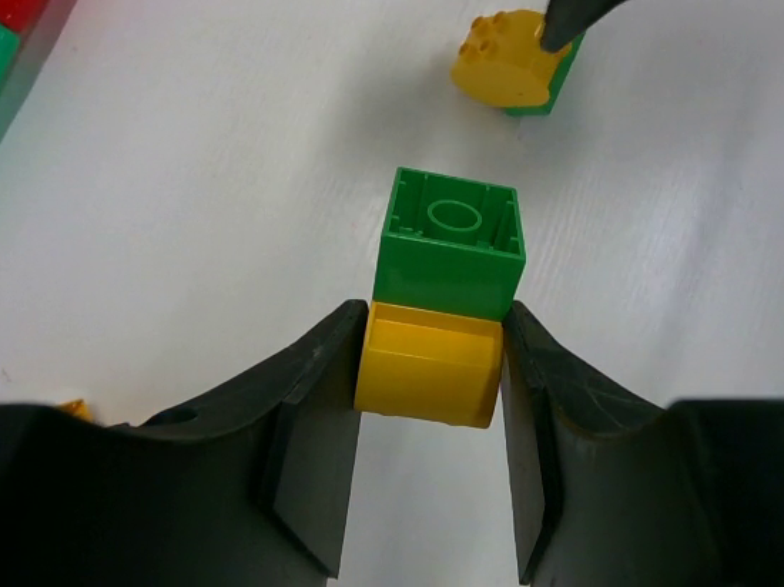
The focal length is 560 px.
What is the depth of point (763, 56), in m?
0.343
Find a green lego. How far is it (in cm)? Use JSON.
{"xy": [542, 110], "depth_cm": 30.2}
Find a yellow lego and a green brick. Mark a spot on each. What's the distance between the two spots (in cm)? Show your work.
Yellow lego: at (428, 362), depth: about 12.7 cm
Green brick: at (454, 244), depth: about 12.2 cm
Gap across the image: about 2.7 cm
Depth gap = 12.7 - 12.2 = 0.5 cm
Straight-line distance = sqrt(gap across the image^2 + depth gap^2) = sqrt(2.7^2 + 0.5^2) = 2.7 cm
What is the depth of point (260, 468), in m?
0.067
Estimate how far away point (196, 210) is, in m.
0.301
